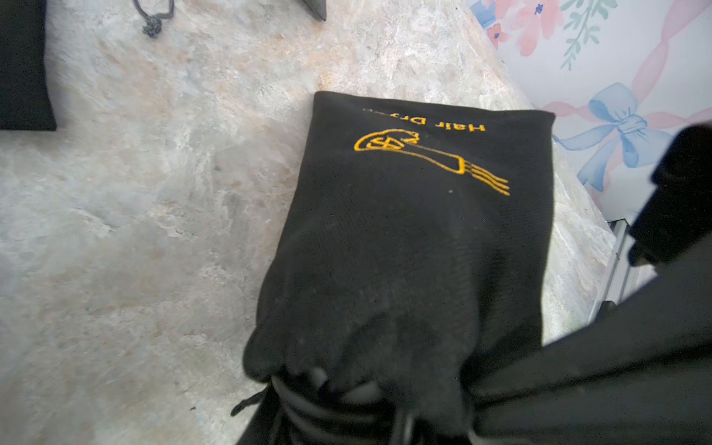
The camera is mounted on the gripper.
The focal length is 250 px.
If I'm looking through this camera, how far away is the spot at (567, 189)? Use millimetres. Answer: 418 millimetres.
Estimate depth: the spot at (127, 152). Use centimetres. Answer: 17.3 centimetres.
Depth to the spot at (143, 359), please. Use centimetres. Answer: 14.9 centimetres.
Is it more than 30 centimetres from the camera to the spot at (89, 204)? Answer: No.
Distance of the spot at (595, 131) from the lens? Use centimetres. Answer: 45.0 centimetres.
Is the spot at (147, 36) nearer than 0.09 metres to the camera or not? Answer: No.
